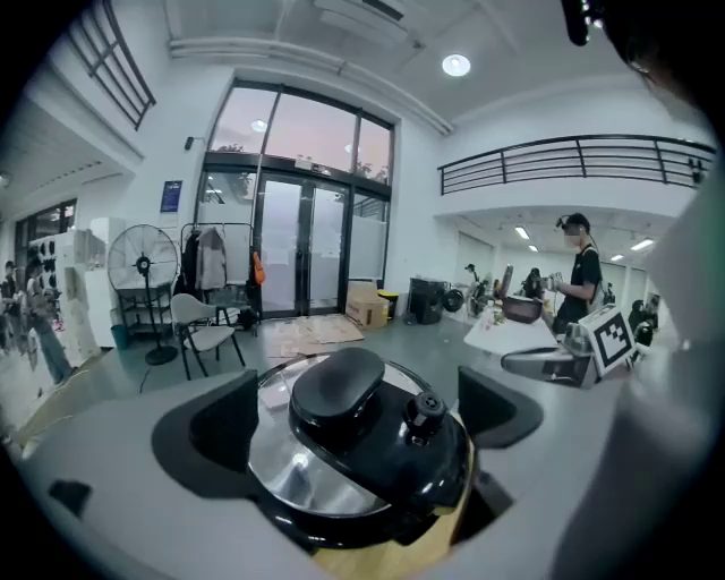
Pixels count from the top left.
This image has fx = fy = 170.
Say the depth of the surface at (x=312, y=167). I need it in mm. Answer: 2544 mm.
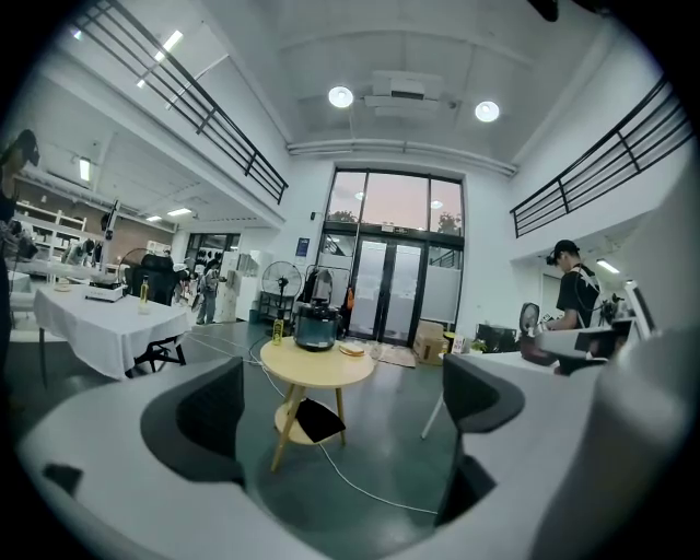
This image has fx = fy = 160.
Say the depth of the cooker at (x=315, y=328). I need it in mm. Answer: 857 mm.
